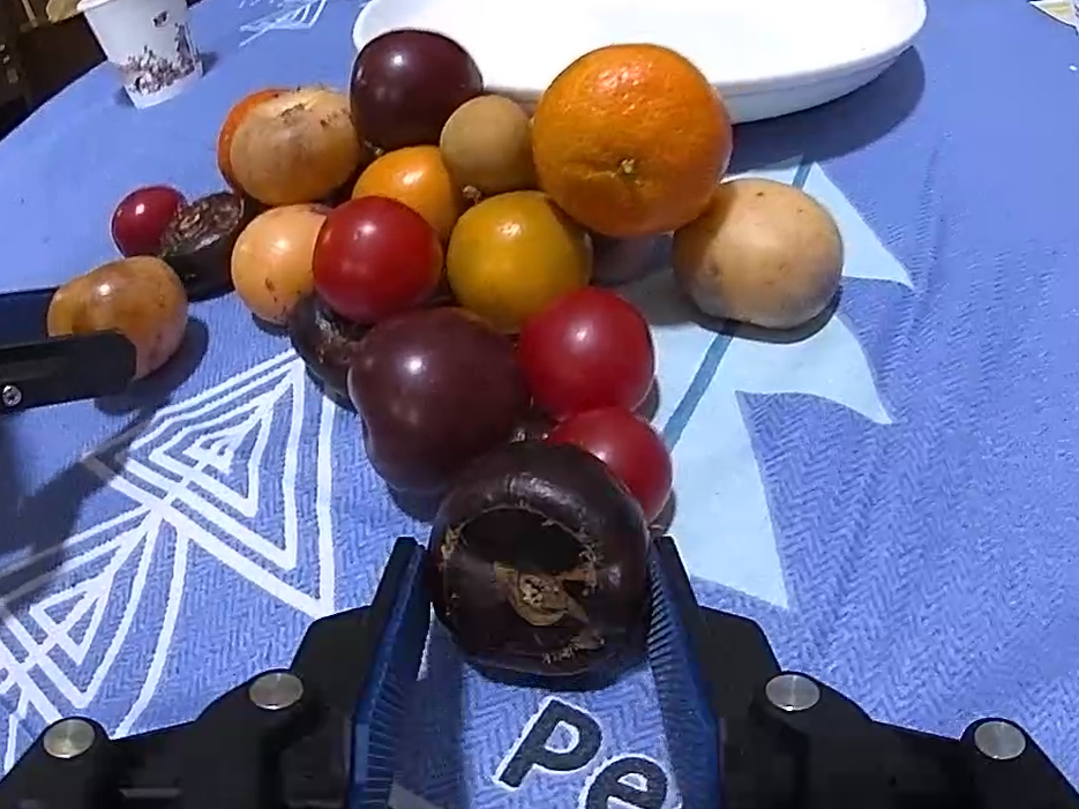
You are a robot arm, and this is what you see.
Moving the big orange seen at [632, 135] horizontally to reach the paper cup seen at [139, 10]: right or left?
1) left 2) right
1)
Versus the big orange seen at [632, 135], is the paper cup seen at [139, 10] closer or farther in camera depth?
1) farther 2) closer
1)
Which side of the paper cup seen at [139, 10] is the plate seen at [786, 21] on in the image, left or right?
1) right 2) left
1)
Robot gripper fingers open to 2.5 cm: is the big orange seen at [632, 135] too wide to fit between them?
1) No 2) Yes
2)
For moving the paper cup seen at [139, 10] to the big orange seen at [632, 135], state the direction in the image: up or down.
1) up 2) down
2)
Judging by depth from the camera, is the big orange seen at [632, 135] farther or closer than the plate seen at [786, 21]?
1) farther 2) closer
2)
